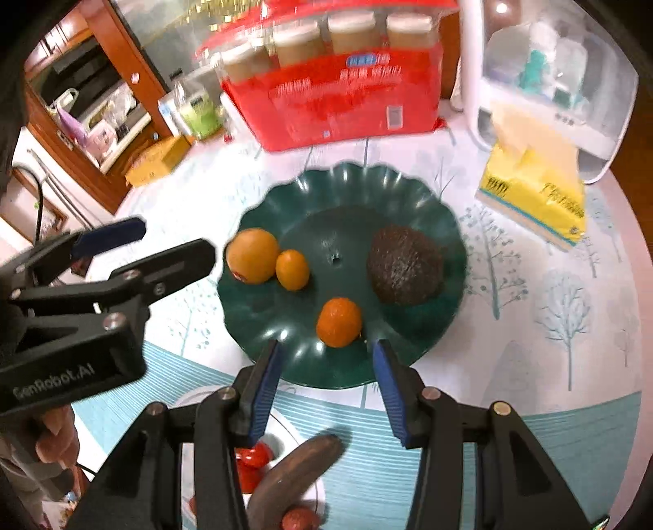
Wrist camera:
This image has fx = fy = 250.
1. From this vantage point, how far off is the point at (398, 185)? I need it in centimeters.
roughly 24.5 cm
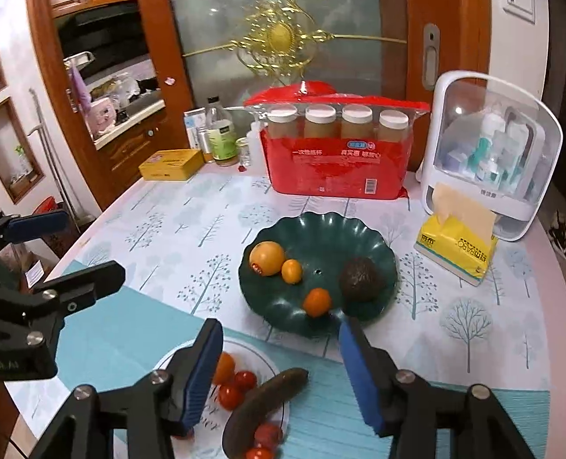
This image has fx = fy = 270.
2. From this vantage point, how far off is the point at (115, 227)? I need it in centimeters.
roughly 57.8 cm
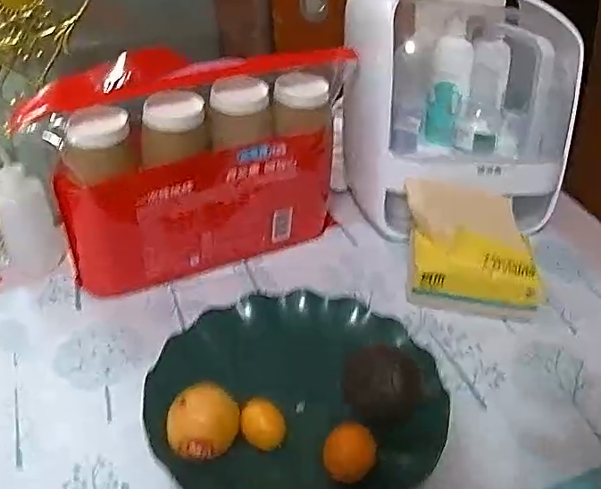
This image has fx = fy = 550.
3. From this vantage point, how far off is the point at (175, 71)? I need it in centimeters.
roughly 47.1 cm
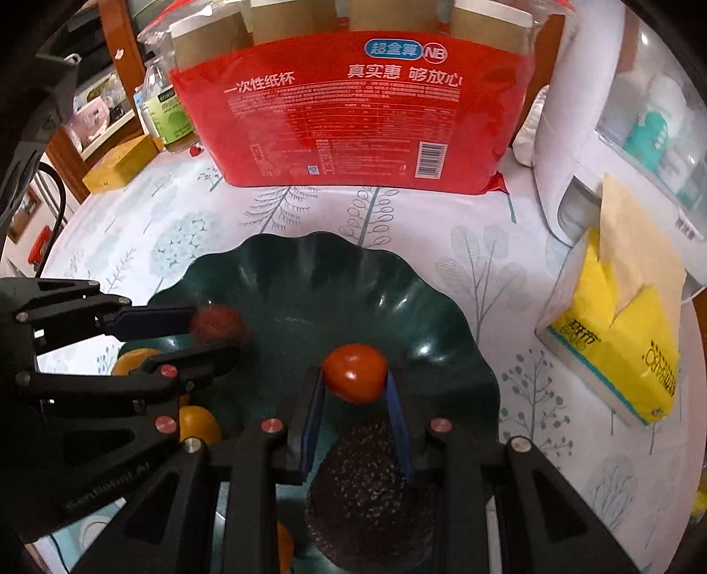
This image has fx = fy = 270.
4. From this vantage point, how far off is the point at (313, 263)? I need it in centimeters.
roughly 16.8 cm
